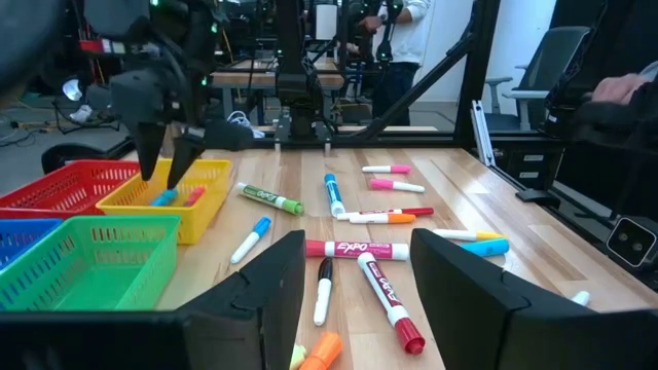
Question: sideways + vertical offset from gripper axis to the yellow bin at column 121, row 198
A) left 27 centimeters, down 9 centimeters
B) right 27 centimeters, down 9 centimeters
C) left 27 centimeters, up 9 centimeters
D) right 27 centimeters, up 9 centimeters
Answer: A

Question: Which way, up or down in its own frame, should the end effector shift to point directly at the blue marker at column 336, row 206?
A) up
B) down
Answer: B

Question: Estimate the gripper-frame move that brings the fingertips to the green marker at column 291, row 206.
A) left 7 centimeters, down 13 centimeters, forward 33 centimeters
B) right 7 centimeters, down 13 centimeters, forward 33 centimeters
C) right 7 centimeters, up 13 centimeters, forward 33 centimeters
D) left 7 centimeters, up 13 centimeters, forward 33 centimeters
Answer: A

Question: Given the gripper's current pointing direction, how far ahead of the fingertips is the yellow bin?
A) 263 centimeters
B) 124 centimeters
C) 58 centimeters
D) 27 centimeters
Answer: D

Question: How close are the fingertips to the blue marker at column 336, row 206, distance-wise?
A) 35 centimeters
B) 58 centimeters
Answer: A

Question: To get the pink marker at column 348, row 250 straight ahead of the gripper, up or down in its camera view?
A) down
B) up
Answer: A

